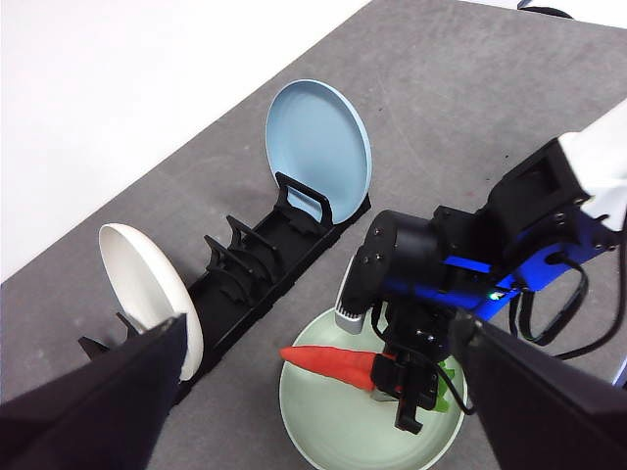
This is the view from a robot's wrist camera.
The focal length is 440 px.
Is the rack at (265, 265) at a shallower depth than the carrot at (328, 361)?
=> no
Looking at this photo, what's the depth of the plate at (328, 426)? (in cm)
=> It's roughly 47.3cm from the lens.
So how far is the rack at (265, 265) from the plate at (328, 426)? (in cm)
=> My estimate is 22.1cm.
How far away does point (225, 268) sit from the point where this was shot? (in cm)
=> Close to 62.1cm.
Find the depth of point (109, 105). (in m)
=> That's 0.740m.
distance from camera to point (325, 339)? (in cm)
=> 53.0cm, roughly.
